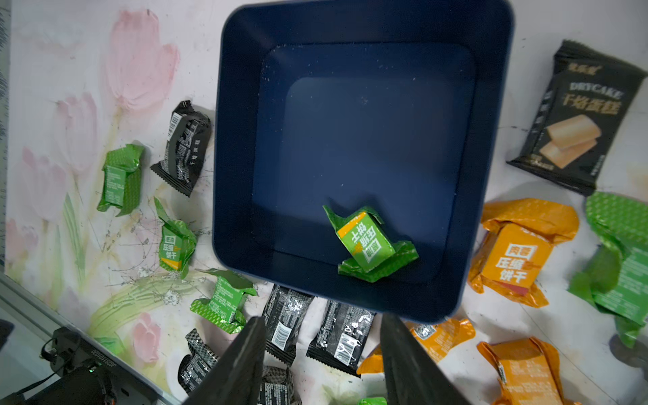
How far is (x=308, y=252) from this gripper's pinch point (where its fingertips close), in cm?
12.8

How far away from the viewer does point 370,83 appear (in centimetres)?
19.2

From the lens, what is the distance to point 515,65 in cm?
16.6

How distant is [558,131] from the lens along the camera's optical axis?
151mm

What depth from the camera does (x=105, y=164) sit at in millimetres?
282

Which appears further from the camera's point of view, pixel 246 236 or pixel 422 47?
pixel 246 236

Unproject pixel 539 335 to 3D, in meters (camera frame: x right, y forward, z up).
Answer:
(0.172, 0.178, -0.100)

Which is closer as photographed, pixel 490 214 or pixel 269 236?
pixel 490 214

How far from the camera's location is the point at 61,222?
1.088 ft

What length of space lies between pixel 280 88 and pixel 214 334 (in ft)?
0.88

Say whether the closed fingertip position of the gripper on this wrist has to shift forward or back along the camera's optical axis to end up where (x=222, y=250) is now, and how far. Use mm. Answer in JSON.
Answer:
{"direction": "forward", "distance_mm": 95}

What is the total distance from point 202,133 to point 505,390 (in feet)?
1.10

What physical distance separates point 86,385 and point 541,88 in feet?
1.92

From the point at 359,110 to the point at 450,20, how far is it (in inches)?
3.15

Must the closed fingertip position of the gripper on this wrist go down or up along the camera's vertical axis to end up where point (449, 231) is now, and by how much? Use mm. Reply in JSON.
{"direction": "up", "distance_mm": 26}

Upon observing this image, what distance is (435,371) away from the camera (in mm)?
64

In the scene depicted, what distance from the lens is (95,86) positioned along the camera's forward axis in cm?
28.7

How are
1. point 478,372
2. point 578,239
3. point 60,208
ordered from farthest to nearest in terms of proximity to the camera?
point 60,208
point 478,372
point 578,239

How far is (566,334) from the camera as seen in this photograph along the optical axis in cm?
17.3

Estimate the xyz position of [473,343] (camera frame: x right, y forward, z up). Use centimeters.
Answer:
(13.0, 19.2, -11.4)

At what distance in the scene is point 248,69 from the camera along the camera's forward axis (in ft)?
0.66

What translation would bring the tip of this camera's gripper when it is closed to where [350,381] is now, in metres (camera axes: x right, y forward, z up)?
(0.030, 0.132, -0.120)

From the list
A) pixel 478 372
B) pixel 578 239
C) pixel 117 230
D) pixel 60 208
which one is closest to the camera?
pixel 578 239

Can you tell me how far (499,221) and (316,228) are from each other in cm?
14.6

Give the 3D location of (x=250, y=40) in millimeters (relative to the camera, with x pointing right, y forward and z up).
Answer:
(-57, 187, 122)

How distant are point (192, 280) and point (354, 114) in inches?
10.01

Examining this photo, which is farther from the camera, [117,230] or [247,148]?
[117,230]
